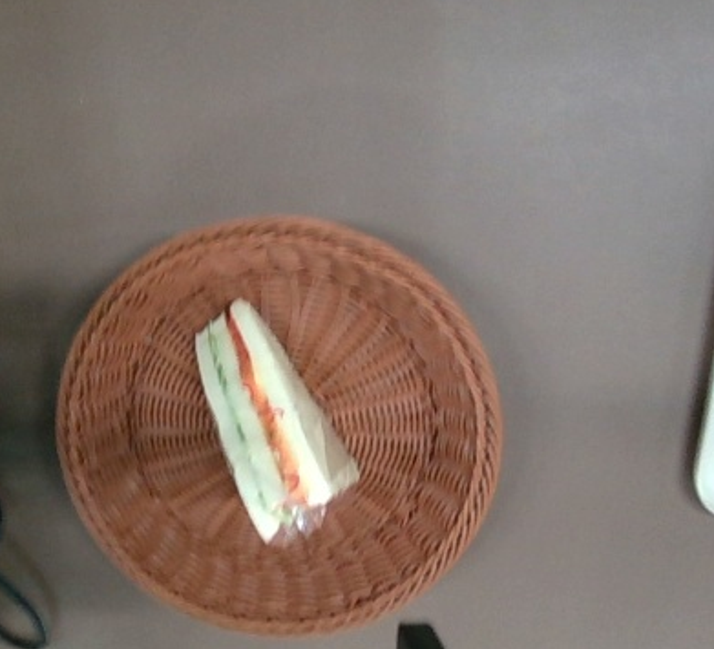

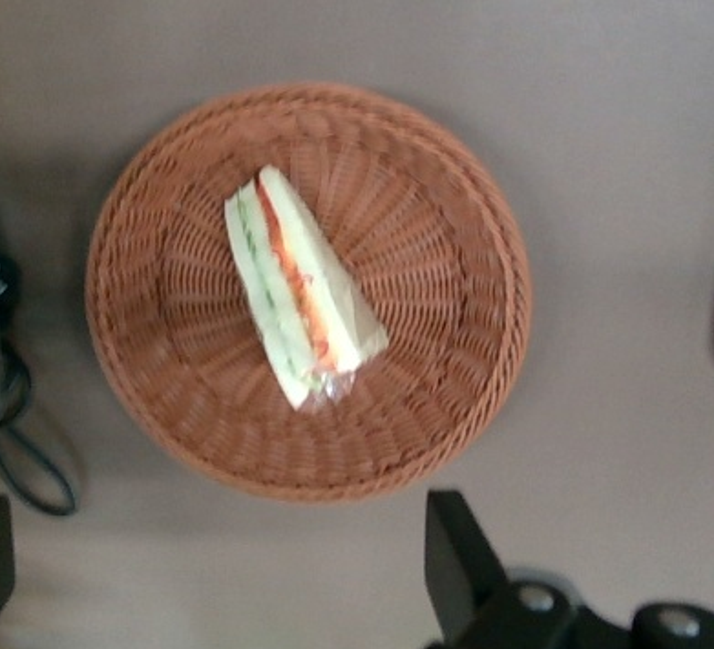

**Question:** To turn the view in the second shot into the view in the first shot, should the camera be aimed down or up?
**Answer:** Up

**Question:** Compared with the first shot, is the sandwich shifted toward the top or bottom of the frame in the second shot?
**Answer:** Top

